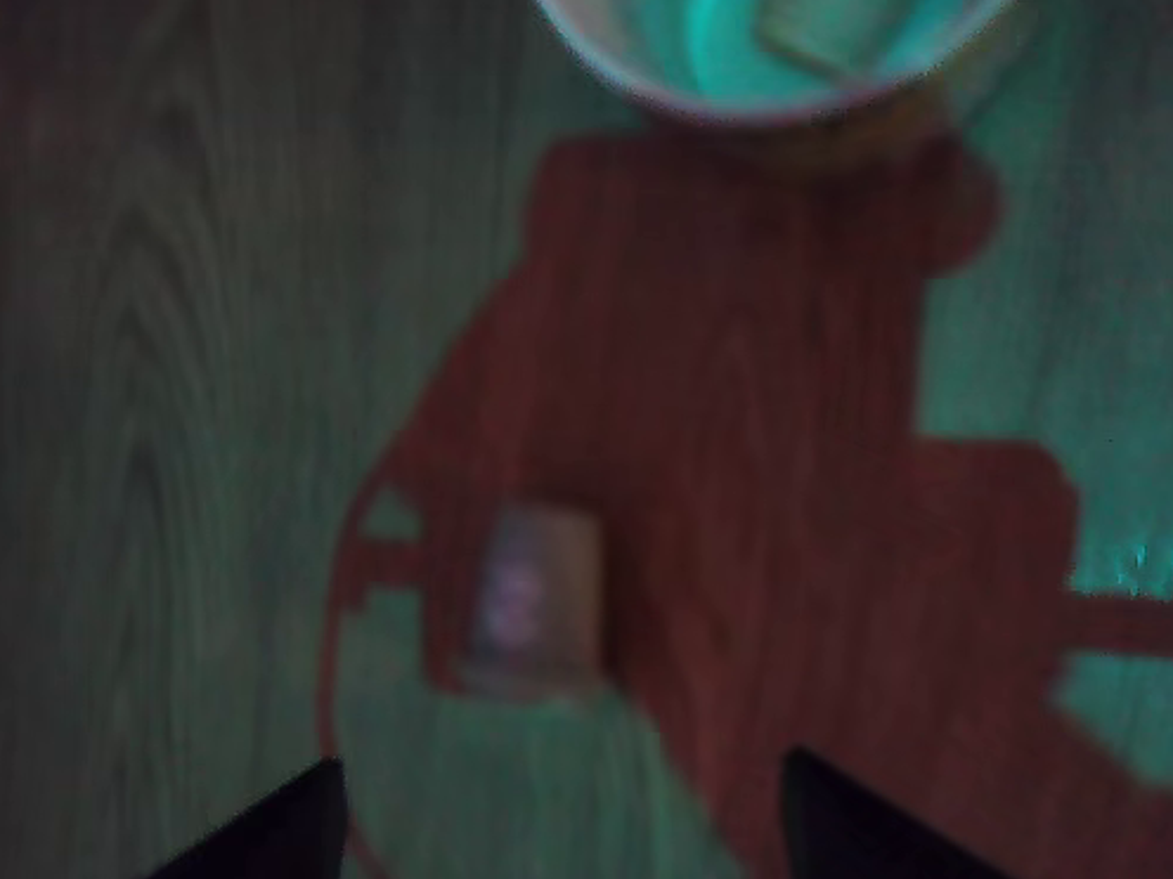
Q1. In this picture, how far from the camera is the pale coffee capsule?
1. 20 inches
2. 9 inches
3. 4 inches
A1. 2

Q2. Estimate how far from the lens the wood-grain table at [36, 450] is.
1. 13 inches
2. 26 inches
A2. 1

Q3. Estimate the actual length of the pale coffee capsule. Round it.
A3. 2 inches.

